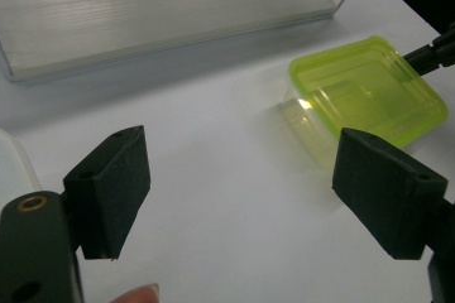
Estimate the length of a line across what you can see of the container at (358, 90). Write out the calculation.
Real size ≈ 13.8 cm
Edges: (289, 121), (423, 81)
Size in pixels = √((423 − 289)² + (121 − 81)²) = 140 px
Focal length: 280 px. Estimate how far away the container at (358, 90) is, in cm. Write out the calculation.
Depth = focal length × real size ÷ size in pixels = 280 × 13.8 ÷ 140 = 27.6 cm
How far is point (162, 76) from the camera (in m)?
0.26
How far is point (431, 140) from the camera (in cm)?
32.6
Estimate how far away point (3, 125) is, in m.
0.19
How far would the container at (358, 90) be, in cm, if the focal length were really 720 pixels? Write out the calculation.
Depth = focal length × real size ÷ size in pixels = 720 × 13.8 ÷ 140 = 71.0 cm
